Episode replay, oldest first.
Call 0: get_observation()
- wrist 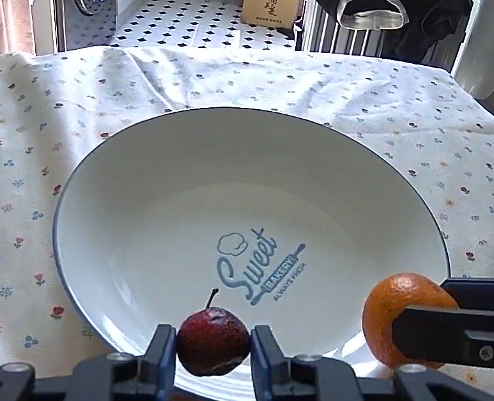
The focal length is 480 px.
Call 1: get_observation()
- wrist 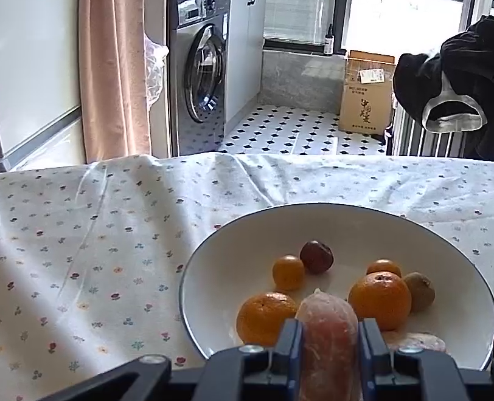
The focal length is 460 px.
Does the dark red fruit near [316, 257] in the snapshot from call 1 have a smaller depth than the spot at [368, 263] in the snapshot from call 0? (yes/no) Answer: no
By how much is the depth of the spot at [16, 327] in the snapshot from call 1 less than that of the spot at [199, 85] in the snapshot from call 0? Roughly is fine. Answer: 12 centimetres
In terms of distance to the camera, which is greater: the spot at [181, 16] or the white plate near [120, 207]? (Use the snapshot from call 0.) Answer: the spot at [181, 16]
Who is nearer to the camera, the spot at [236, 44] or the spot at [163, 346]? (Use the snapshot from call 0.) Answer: the spot at [163, 346]
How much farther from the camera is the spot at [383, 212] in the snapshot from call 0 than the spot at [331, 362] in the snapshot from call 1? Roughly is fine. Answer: 15 centimetres
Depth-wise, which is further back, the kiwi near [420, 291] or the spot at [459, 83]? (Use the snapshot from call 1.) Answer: the spot at [459, 83]
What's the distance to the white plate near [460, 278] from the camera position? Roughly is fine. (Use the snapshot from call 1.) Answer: roughly 29 centimetres
